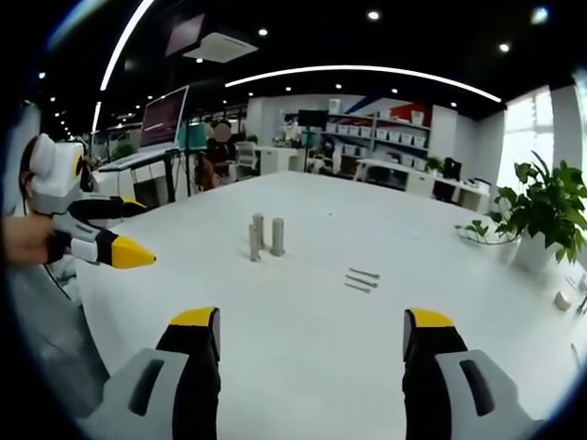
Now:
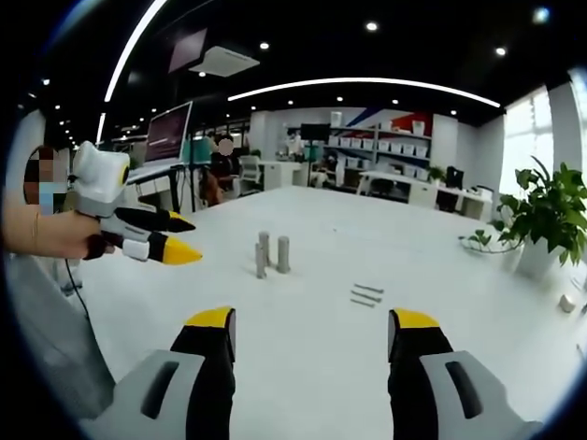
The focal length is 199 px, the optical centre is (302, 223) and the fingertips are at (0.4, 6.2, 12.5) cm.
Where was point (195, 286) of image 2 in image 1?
[187, 271]
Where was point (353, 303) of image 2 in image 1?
[348, 288]
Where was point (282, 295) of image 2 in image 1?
[276, 278]
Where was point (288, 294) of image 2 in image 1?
[282, 277]
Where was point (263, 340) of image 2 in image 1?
[256, 325]
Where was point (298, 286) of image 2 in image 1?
[293, 269]
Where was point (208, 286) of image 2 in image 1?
[201, 270]
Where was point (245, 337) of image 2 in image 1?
[235, 324]
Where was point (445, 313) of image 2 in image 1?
[444, 302]
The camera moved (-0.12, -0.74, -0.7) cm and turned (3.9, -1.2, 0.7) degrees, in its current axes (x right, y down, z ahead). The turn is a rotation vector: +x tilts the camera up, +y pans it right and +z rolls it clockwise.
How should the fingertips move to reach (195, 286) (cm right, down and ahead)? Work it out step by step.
Match in image 1: (187, 271)
Lens distortion: too large to triangulate
Depth by eye ≈ 28.7 cm
Right of the camera ≈ -17.9 cm
Down from the camera ≈ 10.6 cm
Offset = (right, down, depth) - fingertips = (-17.9, 10.6, 28.7) - (0.4, 6.2, 12.5) = (-18.3, 4.4, 16.2) cm
Is that point where the fingertips would close? no
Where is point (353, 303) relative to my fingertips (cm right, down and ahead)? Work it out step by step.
Match in image 1: (348, 288)
Lens distortion: small
Corrected for the turn = (348, 288) rotated by (-3.9, 1.2, -0.7) degrees = (355, 303)
Disparity in x = 355 - 353 = 2 px, too small to triangulate
Depth by eye ≈ 27.9 cm
Right of the camera ≈ 7.8 cm
Down from the camera ≈ 12.3 cm
Offset = (right, down, depth) - fingertips = (7.8, 12.3, 27.9) - (0.4, 6.2, 12.5) = (7.4, 6.1, 15.4) cm
Is that point where the fingertips would close? no
